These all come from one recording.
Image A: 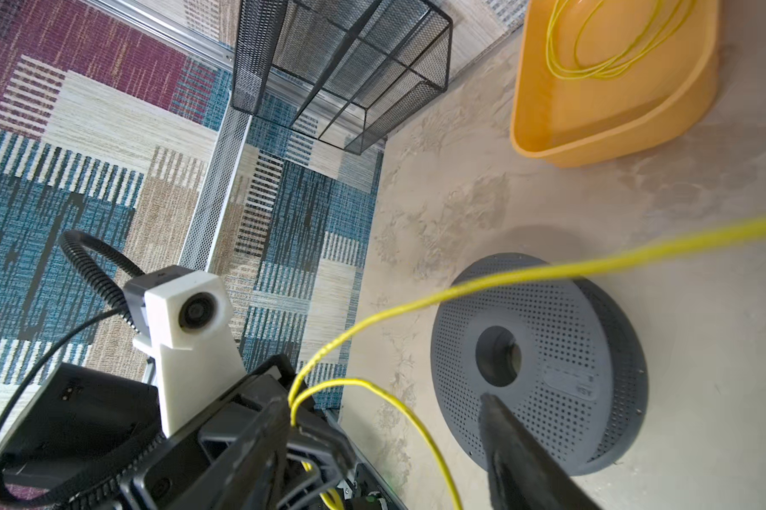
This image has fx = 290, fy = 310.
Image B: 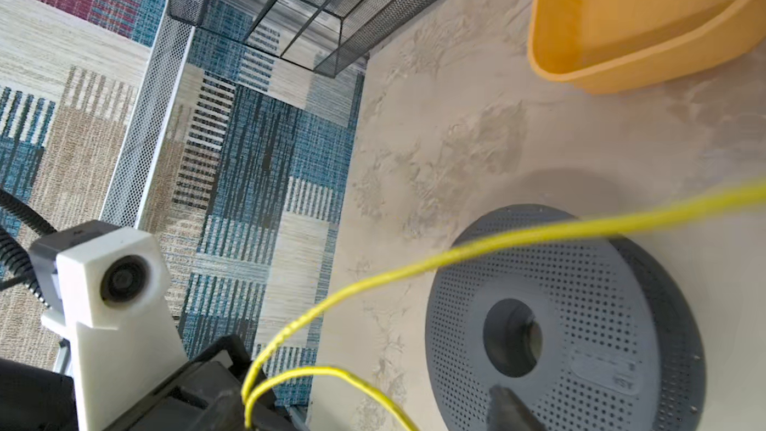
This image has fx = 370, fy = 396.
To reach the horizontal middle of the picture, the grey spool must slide left.
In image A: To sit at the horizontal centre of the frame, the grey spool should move left.
